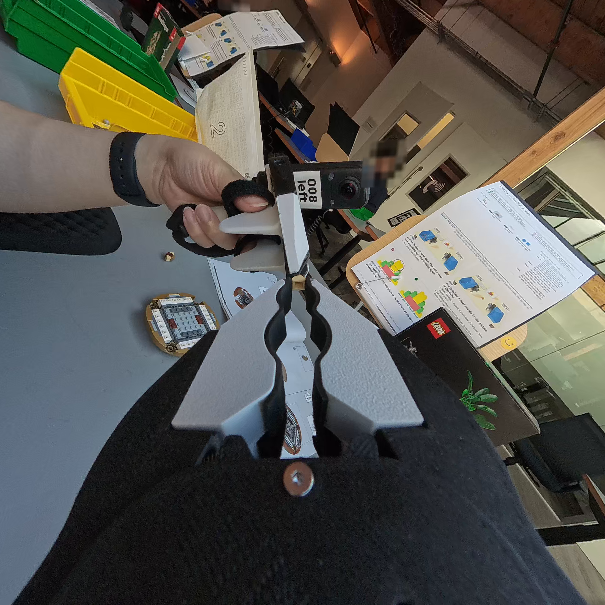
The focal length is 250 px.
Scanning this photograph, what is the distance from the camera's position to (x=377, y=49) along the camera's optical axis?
486.9 cm

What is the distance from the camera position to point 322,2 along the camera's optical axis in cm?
482.8

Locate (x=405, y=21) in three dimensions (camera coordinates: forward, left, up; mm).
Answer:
(4503, -1831, 4989)

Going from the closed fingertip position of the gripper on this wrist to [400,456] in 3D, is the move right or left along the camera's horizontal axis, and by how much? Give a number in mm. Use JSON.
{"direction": "right", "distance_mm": 24}

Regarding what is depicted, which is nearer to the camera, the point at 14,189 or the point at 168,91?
the point at 14,189

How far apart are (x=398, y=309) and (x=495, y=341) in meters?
0.188

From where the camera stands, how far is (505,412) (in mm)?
336

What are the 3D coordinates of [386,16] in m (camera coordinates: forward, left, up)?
(4.653, -1.545, 5.242)

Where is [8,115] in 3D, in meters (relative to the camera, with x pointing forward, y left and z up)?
(0.207, 0.240, 0.153)

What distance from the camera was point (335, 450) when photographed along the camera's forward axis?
1.217 feet

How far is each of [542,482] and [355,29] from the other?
7.546 m

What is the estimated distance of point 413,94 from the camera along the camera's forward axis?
166.49 inches

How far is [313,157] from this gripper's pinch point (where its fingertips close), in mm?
2591

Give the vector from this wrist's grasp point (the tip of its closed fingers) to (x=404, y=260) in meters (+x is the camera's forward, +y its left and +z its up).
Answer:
(0.419, -0.232, 0.081)

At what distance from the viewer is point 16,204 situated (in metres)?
0.230

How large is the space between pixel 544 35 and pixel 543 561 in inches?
201.45

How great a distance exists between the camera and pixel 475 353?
36.4 centimetres

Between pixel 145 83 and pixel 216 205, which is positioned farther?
pixel 145 83

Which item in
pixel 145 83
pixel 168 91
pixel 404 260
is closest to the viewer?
pixel 404 260

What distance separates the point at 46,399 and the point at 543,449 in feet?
11.500

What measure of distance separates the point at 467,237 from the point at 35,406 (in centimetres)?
70.5

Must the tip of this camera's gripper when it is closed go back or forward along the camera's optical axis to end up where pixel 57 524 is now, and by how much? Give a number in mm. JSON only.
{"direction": "forward", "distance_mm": 42}

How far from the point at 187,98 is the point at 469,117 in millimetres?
4583

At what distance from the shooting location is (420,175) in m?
4.293

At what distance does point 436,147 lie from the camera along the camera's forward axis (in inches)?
163.02

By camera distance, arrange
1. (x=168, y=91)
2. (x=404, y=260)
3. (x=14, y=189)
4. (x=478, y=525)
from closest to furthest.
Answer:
1. (x=478, y=525)
2. (x=14, y=189)
3. (x=404, y=260)
4. (x=168, y=91)

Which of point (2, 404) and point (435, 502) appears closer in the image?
point (435, 502)
